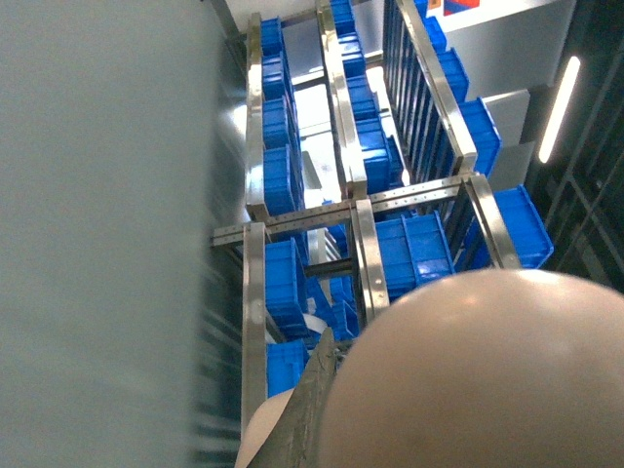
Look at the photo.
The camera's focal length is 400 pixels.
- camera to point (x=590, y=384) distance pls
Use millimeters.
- 60 mm
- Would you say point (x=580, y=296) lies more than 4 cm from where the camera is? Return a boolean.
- true
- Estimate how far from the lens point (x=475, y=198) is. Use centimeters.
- 179.2 cm
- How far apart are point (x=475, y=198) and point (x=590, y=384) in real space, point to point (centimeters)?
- 186.7 cm
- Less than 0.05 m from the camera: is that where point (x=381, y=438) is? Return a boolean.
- false
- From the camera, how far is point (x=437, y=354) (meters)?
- 0.069 m
